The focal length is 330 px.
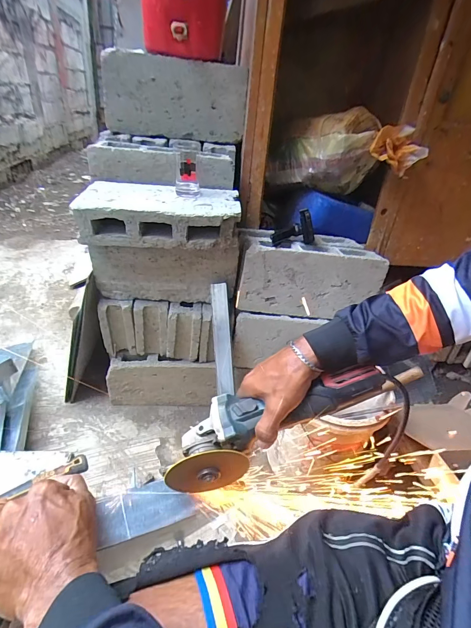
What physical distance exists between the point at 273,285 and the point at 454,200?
68.6 cm

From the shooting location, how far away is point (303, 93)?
3.505 feet

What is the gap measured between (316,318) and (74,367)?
780 millimetres

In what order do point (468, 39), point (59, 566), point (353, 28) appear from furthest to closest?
point (353, 28)
point (468, 39)
point (59, 566)

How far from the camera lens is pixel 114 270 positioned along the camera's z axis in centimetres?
89.8

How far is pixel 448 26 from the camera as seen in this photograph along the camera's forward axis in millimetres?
838

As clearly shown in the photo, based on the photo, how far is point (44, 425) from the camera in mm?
1002

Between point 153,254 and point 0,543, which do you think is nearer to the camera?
point 0,543

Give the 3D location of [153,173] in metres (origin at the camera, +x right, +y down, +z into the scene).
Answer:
(-0.226, -0.384, 0.892)

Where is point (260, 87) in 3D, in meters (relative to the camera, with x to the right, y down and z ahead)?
(0.065, -0.582, 0.837)

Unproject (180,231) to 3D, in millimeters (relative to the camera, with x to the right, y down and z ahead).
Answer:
(-133, -199, 781)

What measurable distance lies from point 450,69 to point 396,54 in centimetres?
39.2

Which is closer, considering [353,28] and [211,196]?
[211,196]

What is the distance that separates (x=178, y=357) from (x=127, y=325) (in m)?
0.192

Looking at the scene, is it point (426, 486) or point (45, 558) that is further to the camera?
point (426, 486)

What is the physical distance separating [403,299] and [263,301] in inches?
22.40

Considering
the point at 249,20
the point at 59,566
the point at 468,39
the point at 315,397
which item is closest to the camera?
the point at 59,566

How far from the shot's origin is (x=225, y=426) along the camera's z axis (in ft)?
1.305

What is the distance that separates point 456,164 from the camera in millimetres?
1010

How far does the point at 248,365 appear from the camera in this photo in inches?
40.66

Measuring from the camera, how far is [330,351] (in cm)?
37.4

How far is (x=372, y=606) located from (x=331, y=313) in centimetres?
73.5

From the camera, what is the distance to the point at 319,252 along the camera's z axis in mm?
885
